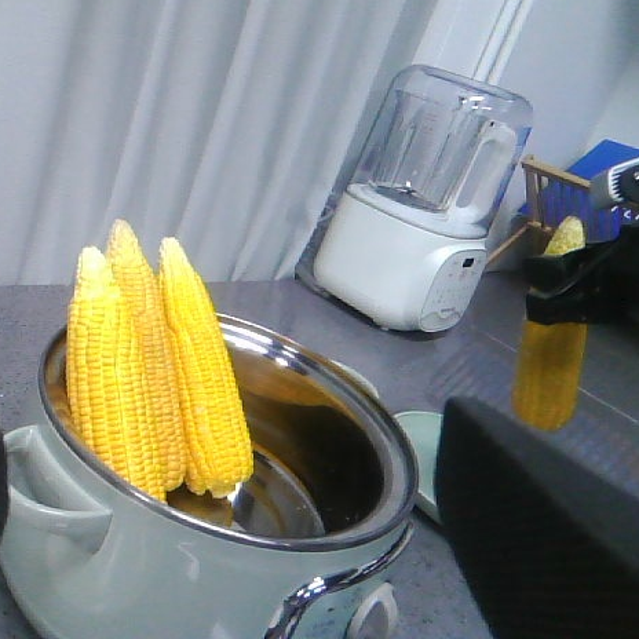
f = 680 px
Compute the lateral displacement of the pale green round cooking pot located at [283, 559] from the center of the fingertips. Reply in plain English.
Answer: Seen from the wrist camera, the pale green round cooking pot located at [283, 559] is offset from the fingertips by 1.3 in right.
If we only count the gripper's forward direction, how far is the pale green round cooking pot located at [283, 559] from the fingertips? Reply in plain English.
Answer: The forward distance from the fingertips along the tool axis to the pale green round cooking pot located at [283, 559] is 5.7 in.
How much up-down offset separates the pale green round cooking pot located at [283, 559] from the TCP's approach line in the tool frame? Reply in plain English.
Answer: The vertical component of the pale green round cooking pot located at [283, 559]'s offset from the gripper axis, in the wrist image, is 6.4 in down.
